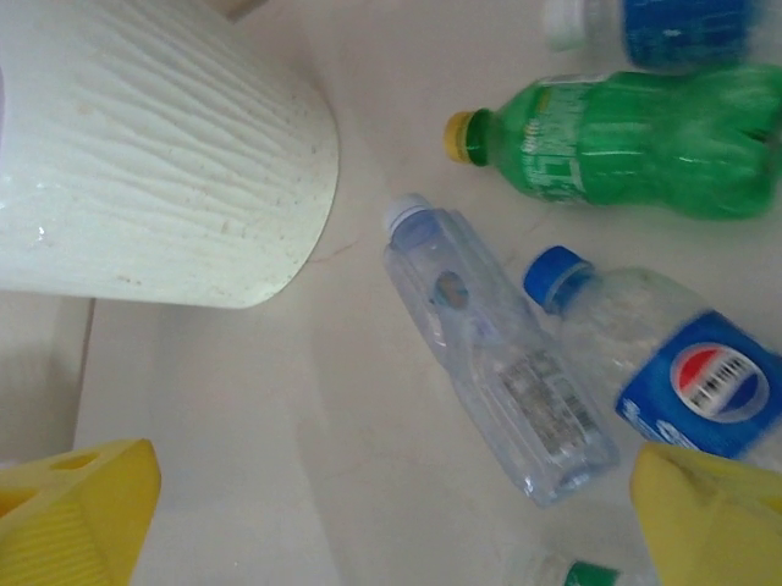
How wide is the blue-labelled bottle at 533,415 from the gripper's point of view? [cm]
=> ~5.0 centimeters
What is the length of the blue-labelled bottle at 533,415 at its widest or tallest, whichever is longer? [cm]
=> ~18.2 centimeters
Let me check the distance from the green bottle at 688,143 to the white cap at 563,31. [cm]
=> ~10.0 centimeters
